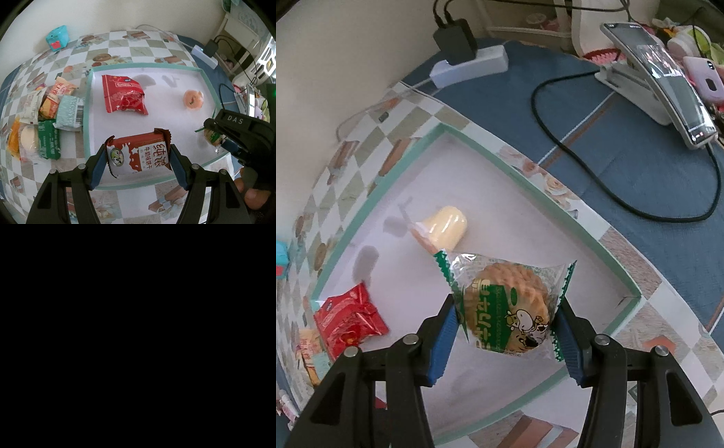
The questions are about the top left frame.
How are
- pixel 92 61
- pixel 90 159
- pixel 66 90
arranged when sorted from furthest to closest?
1. pixel 92 61
2. pixel 66 90
3. pixel 90 159

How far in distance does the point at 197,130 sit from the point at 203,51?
1.043 ft

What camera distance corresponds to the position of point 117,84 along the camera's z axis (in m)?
0.16

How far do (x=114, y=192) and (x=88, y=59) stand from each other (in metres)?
0.33

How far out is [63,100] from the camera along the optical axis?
6.10 inches

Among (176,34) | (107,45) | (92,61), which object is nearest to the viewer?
(92,61)

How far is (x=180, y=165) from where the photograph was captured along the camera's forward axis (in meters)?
0.08

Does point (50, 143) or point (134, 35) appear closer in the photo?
point (50, 143)

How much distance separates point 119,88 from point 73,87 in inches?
4.48

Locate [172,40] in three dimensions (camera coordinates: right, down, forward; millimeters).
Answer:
(143, -318, 330)

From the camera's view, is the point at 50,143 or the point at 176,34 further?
the point at 176,34

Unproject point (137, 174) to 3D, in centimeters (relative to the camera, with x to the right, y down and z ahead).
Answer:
(0.0, 9.4, 16.1)

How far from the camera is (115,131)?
0.18m

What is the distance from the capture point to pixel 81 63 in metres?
0.24

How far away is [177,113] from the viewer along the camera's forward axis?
0.682 ft

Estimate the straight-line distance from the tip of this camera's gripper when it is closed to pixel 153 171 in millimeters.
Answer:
71

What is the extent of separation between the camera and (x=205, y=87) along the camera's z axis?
24.2 cm

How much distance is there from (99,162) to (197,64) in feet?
1.27

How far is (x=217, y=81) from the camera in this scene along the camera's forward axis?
27.6cm

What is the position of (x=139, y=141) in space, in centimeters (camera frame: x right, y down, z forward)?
(0.2, 2.3, 10.5)

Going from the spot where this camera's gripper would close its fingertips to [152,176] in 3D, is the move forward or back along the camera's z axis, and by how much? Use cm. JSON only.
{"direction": "forward", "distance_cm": 3.1}

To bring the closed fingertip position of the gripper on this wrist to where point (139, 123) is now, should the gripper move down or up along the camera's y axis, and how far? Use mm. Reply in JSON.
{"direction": "up", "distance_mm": 26}

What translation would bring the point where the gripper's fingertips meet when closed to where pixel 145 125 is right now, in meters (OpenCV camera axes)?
(0.015, -0.022, 0.062)

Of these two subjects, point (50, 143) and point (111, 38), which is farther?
point (111, 38)

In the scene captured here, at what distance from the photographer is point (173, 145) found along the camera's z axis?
0.338 feet

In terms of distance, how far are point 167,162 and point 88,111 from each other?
0.15 meters

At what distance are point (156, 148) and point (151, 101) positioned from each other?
0.12 meters
